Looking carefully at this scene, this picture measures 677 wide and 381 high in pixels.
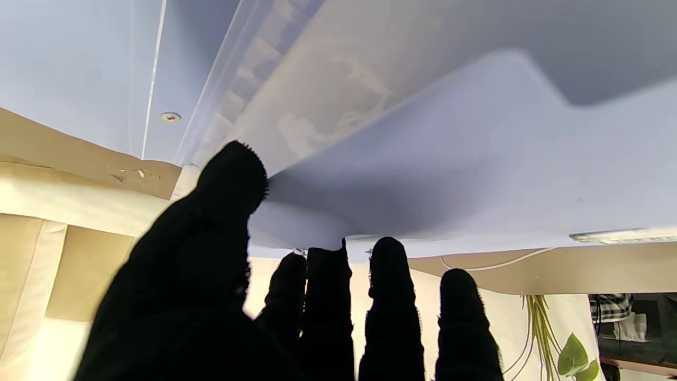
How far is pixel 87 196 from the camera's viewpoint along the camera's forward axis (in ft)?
1.35

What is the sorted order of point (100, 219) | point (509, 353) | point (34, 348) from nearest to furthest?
point (34, 348), point (100, 219), point (509, 353)

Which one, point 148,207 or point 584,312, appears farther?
point 584,312

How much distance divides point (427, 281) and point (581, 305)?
387 millimetres

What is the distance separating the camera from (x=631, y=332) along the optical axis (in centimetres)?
216.3

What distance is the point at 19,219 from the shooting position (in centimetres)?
39.4

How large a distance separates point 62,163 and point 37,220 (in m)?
0.11

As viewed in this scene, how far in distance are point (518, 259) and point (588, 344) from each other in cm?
44.1

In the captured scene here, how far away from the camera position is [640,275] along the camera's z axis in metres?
0.31

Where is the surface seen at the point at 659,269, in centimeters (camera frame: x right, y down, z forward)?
(32.7, 7.2, 27.8)

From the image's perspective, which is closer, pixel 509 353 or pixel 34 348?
pixel 34 348

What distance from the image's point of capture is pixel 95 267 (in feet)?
1.25

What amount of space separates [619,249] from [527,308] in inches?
14.00

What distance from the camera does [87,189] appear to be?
415mm

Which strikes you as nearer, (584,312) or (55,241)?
(55,241)

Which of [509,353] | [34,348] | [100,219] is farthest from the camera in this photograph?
[509,353]

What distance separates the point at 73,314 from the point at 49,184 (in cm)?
19.2

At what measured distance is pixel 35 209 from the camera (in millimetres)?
400

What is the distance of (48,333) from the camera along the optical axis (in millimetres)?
343

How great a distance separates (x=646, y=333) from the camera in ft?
7.03

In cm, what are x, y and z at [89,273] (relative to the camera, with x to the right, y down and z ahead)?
(-31.3, 10.2, 37.6)

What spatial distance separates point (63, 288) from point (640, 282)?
0.70m

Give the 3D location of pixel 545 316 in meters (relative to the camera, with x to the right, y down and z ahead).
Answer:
(0.428, 0.236, 0.561)
